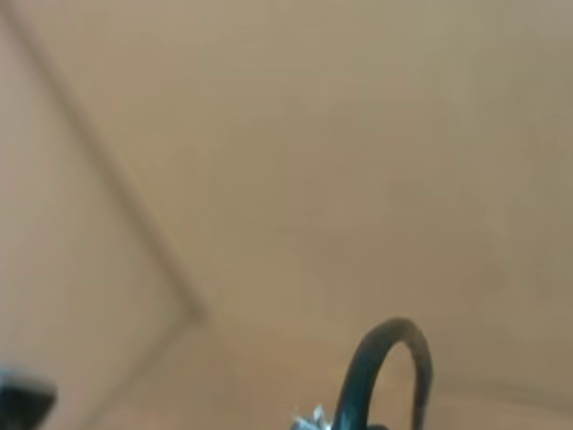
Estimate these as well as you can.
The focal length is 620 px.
Can you tell how far the spot at pixel (233, 402) is from the camera (metres)? Number only.
0.97
From where this photo was taken, how far away is the spot at pixel (239, 173) (metres)? Number only.
0.76
Find the distance between the spot at pixel (152, 317) and the camera. Use metres. Number only.
1.16
farther from camera: the spot at pixel (447, 281) or the spot at pixel (114, 313)?
spot at pixel (114, 313)
Guess how far the spot at pixel (137, 105) is from the lens. Use metres. Number only.
0.81
How far away does the spot at pixel (142, 417) sit from the point where this was shot (metres)? Number only.
1.04
